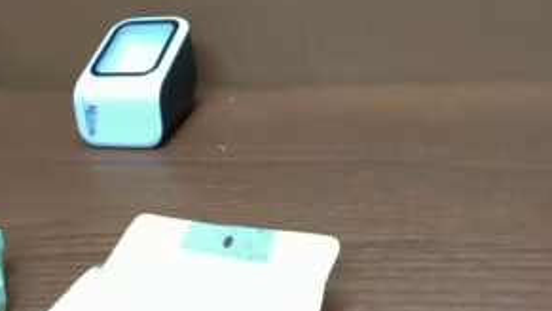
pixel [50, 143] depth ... 61.0 cm
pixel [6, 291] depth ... 41.4 cm
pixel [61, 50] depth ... 72.3 cm
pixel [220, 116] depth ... 61.0 cm
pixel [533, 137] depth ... 49.3 cm
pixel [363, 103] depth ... 59.2 cm
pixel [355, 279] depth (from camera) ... 38.0 cm
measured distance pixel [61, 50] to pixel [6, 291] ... 38.3 cm
